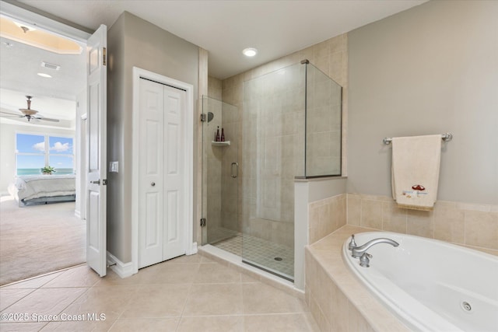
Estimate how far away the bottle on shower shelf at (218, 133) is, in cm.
310.0
